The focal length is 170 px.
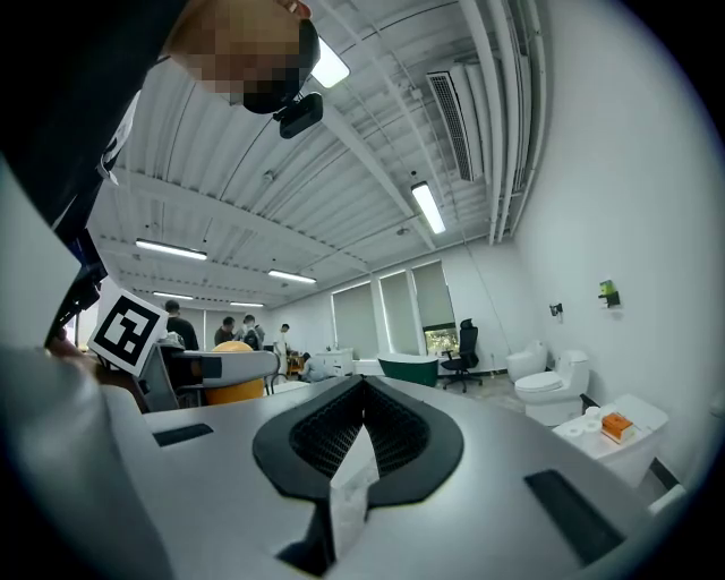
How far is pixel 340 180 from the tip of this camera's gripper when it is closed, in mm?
2143

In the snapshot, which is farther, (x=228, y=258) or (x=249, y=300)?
(x=249, y=300)

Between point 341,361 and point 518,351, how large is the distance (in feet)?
12.40

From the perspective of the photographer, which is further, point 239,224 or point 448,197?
point 448,197

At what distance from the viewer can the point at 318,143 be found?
127.3cm

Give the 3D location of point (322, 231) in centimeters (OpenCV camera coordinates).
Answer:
(-70.4, -98.4, 270.4)

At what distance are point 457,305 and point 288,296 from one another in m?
5.31

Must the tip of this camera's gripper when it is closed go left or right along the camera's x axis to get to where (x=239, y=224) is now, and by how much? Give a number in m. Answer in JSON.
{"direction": "left", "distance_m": 1.632}

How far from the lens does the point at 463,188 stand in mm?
1979

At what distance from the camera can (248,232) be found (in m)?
2.32

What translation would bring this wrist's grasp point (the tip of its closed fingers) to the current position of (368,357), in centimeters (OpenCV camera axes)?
(11.0, 166.3, 412.5)

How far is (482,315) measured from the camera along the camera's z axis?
9.449 feet

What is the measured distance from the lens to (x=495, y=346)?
2.63m

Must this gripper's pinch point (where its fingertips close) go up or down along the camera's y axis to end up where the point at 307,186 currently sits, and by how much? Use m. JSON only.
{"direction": "up", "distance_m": 1.276}

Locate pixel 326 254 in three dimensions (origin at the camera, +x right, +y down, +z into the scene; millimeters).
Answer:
(-706, -682, 3100)

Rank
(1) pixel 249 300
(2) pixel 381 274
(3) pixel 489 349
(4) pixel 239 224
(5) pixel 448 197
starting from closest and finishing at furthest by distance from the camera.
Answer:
1. (4) pixel 239 224
2. (5) pixel 448 197
3. (3) pixel 489 349
4. (2) pixel 381 274
5. (1) pixel 249 300

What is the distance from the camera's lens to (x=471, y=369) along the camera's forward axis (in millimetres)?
2800

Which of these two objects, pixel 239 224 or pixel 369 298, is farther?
pixel 369 298

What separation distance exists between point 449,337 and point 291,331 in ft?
17.50

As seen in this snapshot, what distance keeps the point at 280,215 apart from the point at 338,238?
1.09 metres

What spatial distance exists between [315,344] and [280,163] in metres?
4.97

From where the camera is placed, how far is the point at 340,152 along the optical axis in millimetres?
1408

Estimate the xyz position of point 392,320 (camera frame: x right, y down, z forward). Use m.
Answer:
(0.669, 0.703, 4.048)

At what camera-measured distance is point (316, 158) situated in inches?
56.18

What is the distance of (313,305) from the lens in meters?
5.58

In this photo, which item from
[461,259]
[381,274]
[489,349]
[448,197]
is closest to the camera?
[448,197]

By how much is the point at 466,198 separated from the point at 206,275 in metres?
5.69
